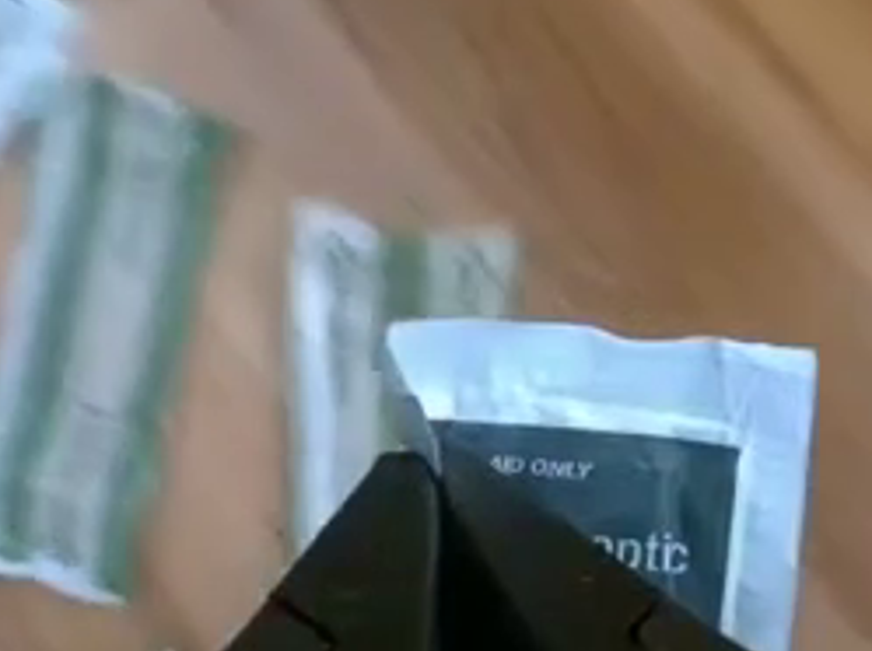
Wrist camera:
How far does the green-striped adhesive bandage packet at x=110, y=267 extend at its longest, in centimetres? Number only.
8.1

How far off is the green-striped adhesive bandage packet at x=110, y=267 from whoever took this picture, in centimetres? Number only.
18.5

